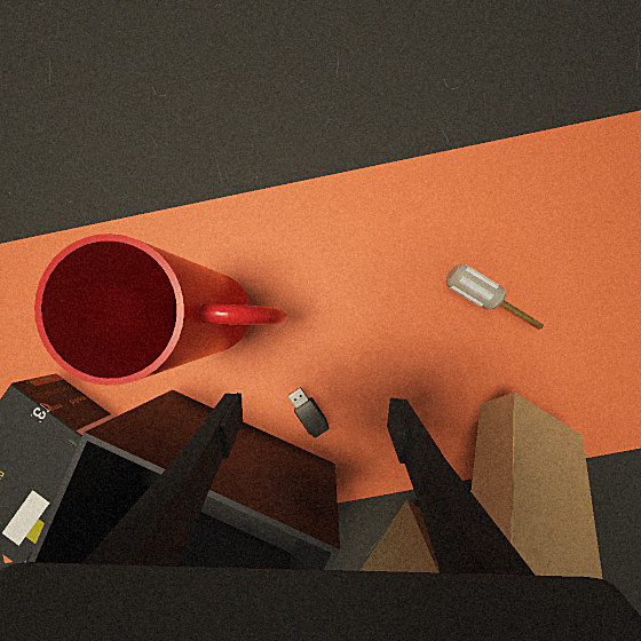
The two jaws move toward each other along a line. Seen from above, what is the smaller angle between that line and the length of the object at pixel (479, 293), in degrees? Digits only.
30
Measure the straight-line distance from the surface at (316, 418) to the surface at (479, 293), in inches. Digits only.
6.1
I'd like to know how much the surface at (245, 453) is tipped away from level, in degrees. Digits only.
90
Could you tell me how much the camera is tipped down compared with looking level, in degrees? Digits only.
88
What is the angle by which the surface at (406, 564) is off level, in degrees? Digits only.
90
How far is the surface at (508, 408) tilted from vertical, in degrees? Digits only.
2
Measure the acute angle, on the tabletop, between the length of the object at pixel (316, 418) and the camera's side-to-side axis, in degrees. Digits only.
56
